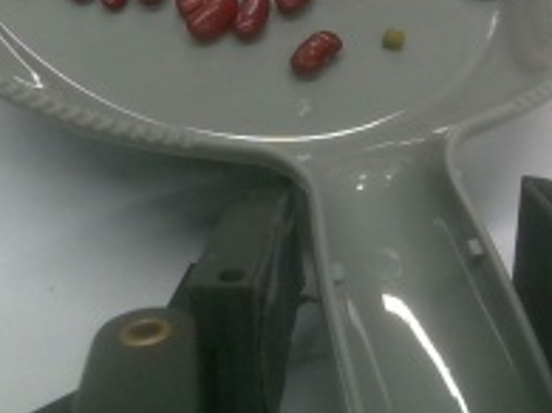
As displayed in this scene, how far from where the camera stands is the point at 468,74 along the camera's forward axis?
152 mm

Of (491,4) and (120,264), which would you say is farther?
(491,4)

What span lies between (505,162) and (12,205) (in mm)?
109

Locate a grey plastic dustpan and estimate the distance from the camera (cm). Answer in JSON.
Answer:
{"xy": [233, 63], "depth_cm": 14.7}

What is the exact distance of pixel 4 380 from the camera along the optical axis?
4.60 inches

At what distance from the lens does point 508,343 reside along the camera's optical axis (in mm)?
78

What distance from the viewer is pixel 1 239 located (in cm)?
13.0

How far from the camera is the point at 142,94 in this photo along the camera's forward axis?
140 millimetres

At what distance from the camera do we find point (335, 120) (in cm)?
14.0

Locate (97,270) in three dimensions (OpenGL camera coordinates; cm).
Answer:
(-3.5, -1.3, -12.8)

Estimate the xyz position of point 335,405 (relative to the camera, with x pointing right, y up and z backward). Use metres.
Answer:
(0.011, -0.036, -0.112)

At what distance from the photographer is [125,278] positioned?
0.127 metres

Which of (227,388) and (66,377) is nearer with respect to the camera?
(227,388)

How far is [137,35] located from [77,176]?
0.123ft

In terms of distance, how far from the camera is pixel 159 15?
0.153m

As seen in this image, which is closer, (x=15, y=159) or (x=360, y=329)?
(x=360, y=329)

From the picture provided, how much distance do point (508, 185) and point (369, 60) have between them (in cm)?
4.6

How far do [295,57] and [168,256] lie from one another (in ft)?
0.179
